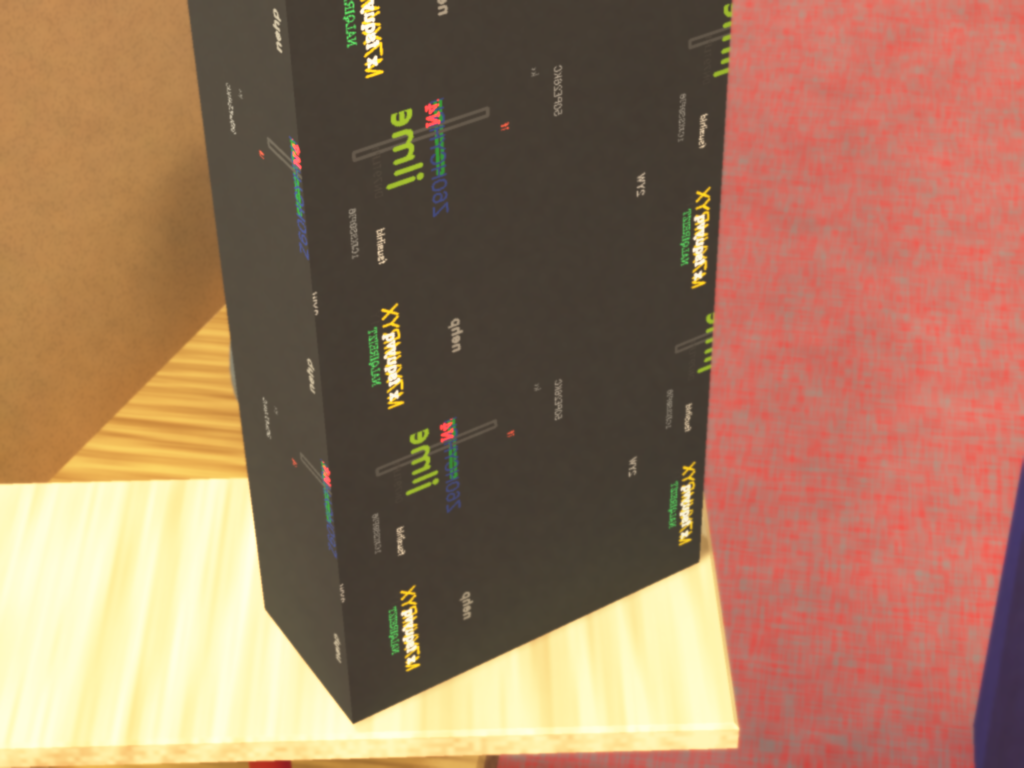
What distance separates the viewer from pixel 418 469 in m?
0.399

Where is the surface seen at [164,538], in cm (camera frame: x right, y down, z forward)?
(-8.3, 3.7, 47.8)

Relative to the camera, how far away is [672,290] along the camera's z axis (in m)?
0.412

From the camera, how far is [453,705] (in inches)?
17.12

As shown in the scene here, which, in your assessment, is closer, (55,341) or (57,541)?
(57,541)

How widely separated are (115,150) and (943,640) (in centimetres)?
112.1

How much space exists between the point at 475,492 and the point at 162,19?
38.0 centimetres

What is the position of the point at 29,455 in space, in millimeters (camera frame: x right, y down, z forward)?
(-176, 26, 731)

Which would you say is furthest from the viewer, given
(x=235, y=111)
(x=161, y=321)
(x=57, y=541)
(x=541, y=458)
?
(x=161, y=321)

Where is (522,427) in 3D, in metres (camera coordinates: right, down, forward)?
(0.002, 0.009, 0.409)

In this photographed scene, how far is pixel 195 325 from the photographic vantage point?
0.816 m

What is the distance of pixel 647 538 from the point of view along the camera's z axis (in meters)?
0.452

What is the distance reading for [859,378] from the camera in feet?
6.451

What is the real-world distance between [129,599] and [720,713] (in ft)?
0.453

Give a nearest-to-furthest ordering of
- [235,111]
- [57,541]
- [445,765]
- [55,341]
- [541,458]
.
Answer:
1. [235,111]
2. [541,458]
3. [57,541]
4. [445,765]
5. [55,341]

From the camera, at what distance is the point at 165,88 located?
750 millimetres

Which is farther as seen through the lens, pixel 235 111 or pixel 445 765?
pixel 445 765

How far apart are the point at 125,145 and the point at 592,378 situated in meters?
0.370

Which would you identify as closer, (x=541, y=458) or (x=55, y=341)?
(x=541, y=458)

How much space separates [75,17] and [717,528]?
3.896 ft

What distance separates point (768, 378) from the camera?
6.458 ft

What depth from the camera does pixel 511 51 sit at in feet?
1.166

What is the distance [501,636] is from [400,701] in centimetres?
2.7
